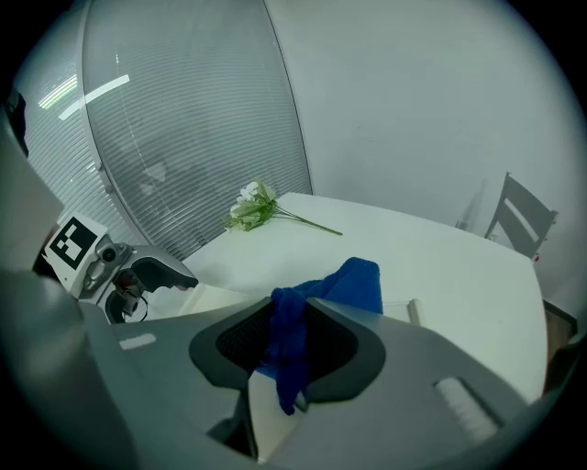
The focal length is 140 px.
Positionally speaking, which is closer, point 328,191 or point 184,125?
point 184,125

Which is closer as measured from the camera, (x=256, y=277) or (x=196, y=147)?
(x=256, y=277)

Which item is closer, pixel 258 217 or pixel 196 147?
pixel 258 217

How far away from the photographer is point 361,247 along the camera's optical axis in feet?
0.823

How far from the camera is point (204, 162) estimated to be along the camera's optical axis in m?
0.519

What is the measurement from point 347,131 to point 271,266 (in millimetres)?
870

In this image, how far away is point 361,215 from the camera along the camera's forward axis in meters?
0.331

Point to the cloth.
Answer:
(352, 285)

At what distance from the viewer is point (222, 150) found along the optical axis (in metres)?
0.554

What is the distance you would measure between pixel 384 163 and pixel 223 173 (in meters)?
0.887

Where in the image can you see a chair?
(524, 219)

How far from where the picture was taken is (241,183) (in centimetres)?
67.1

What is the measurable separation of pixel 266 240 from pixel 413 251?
0.312m

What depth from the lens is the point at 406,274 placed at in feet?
0.598

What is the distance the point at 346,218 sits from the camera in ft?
1.107

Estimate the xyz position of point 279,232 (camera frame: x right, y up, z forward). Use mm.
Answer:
(-36, -5, 346)

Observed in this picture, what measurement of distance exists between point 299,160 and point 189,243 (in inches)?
32.63

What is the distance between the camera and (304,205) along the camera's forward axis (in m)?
0.436

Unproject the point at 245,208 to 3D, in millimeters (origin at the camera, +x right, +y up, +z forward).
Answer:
(-126, 57, 347)
